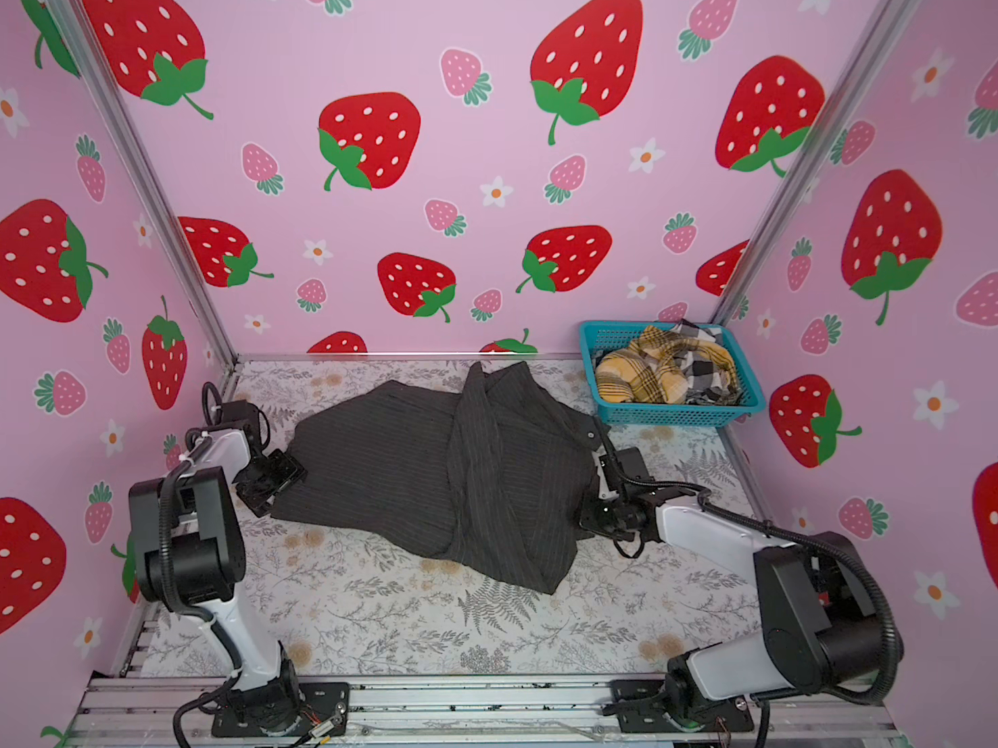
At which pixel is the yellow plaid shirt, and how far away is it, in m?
(645, 371), 1.065 m
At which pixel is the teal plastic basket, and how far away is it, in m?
(597, 336), 1.181 m
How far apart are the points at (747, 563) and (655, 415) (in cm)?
58.0
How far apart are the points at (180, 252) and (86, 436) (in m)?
0.420
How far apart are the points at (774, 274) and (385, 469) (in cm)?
89.3
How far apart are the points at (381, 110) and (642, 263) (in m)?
0.627
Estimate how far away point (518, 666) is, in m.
0.795
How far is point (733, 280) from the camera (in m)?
1.093
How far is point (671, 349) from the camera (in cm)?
110.8
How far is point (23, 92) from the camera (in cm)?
64.9
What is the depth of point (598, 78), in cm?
80.4
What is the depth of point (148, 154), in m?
0.887
